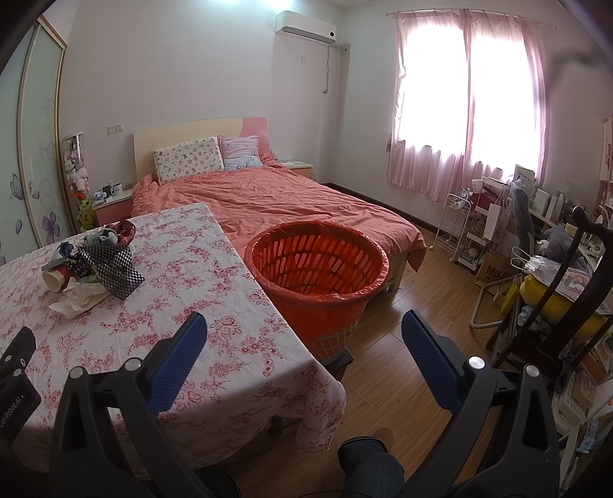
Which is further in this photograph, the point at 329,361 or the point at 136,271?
the point at 329,361

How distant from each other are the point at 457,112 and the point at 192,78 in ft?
8.902

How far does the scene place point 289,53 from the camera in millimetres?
2183

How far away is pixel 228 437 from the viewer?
23.3cm

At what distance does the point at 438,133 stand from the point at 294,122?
1.774 m

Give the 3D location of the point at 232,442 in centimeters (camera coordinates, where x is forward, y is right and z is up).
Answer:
(25.2, -10.8, -28.7)

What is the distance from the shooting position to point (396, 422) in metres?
0.724

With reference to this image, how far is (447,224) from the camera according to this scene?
2.151 meters

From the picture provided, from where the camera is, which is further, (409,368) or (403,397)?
(409,368)

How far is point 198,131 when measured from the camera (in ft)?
6.649

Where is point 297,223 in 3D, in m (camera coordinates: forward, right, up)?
(0.562, -0.017, 0.063)

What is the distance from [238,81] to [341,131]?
1.614 m

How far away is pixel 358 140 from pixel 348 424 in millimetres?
3082

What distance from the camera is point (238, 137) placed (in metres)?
2.287

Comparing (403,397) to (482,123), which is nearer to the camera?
(403,397)

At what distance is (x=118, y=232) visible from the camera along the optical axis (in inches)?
13.64

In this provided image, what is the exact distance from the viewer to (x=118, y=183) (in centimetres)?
177.8

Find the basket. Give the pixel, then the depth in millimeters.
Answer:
[318, 264], 613 millimeters
